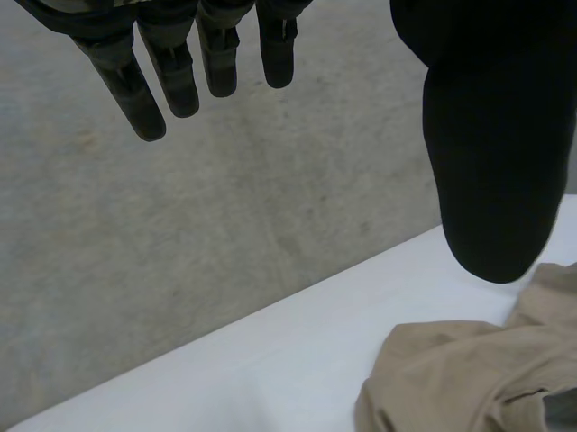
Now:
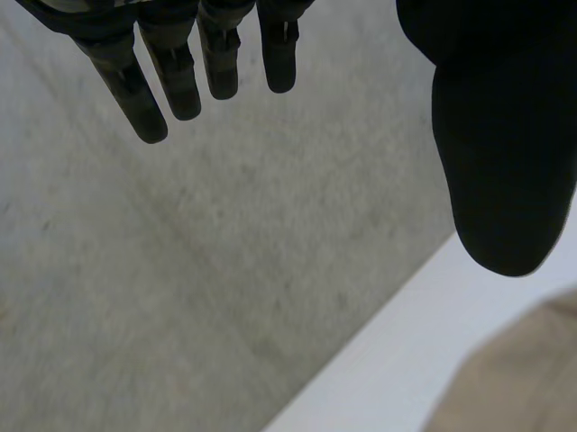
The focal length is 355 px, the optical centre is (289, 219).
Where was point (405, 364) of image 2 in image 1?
[403, 291]
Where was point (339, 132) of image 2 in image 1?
[417, 73]
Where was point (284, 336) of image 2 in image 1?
[307, 239]
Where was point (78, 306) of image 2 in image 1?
[149, 155]
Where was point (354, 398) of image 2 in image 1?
[352, 303]
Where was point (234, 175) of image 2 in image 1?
[309, 82]
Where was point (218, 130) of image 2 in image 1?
[307, 33]
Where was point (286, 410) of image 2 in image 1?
[290, 297]
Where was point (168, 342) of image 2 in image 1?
[212, 210]
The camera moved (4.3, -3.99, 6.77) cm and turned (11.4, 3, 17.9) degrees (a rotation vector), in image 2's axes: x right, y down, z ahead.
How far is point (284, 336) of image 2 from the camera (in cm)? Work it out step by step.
Same point in image 1: (307, 239)
Lens distortion: small
Corrected for the turn = (307, 239) rotated by (-11.4, -3, -17.9) degrees = (306, 306)
Shift in y = 306 - 336 = -30 px
Pixels from centre = 306 - 219 = 87 px
Depth = (focal length * move down - pixels from centre * move ahead) / shift = (355 * (-3.99) - 87 * 6.77) / (-30) = (-1416.45 - 588.99) / (-30) = -2005.44 / (-30) = 66.8 cm
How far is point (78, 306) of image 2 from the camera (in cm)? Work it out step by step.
Same point in image 1: (149, 155)
Lens distortion: small
Corrected for the turn = (149, 155) rotated by (-11.4, -3, -17.9) degrees = (126, 274)
Shift in x = 126 - 78 = 48 px
Pixels from centre = 126 - 289 = -163 px
Depth = (focal length * move right - pixels from centre * move ahead) / shift = (355 * 4.3 - (-163) * 6.77) / 48 = (1526.5 - (-1103.51)) / 48 = 2630.01 / 48 = 54.8 cm
